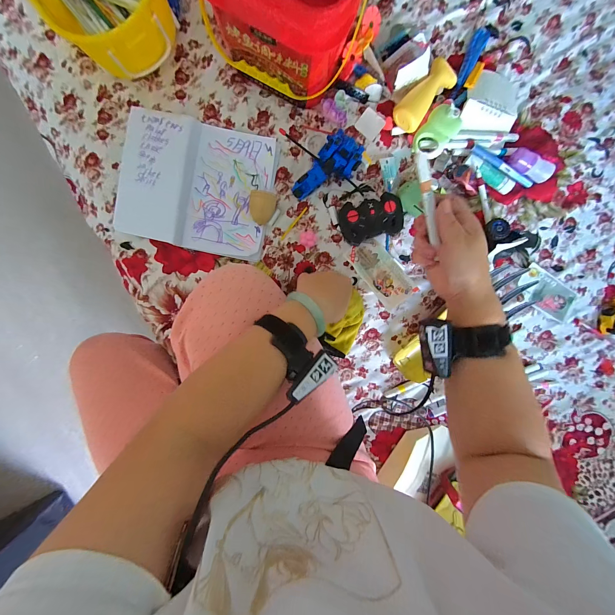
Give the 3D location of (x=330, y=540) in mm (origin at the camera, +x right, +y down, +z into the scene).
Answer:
(19, 195, 228)

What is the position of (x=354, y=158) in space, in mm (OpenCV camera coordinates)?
(77, -244, 445)

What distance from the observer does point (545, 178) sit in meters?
0.489

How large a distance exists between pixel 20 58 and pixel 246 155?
1.311 feet

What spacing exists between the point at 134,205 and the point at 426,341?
503 mm

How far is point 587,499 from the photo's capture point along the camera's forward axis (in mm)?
555

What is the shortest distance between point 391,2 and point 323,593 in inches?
30.53

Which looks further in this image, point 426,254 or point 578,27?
point 578,27

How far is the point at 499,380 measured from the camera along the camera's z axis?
299 millimetres

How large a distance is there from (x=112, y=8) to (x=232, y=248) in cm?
40.1

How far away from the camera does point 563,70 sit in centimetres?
51.1

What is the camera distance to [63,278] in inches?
33.47

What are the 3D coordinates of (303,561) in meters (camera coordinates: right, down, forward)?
(-0.003, 0.184, 0.198)

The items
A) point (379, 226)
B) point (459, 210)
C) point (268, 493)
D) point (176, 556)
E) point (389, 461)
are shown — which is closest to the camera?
point (176, 556)

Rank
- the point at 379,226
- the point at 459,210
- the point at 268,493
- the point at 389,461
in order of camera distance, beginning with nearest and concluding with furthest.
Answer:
the point at 268,493, the point at 459,210, the point at 379,226, the point at 389,461

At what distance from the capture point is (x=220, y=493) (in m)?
0.240

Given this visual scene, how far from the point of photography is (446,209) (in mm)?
311

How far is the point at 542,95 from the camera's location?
0.506 metres

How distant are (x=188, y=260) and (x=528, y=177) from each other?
63.2 cm

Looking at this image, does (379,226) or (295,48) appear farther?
(379,226)

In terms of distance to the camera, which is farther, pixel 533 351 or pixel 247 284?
pixel 533 351

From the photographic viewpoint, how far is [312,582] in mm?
180

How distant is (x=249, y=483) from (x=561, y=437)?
64.0 centimetres
